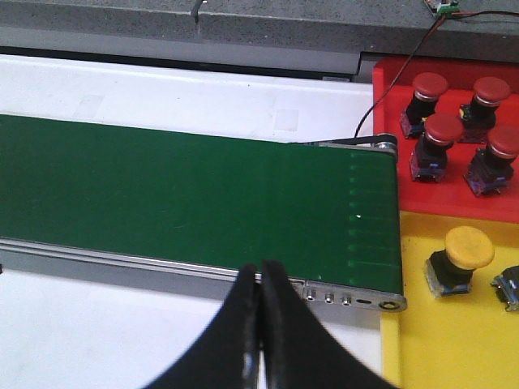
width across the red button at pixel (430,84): 4 centimetres
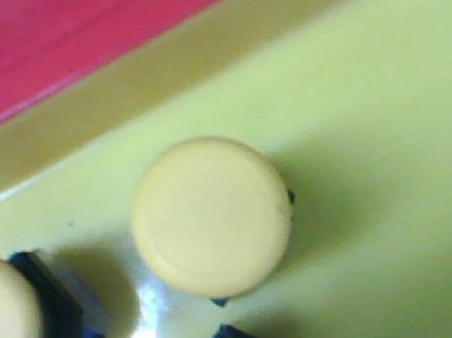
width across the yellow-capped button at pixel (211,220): 4 centimetres
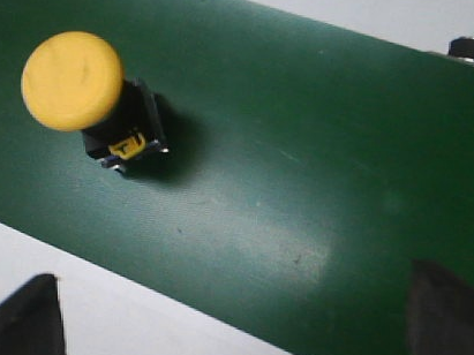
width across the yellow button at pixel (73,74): 3 centimetres
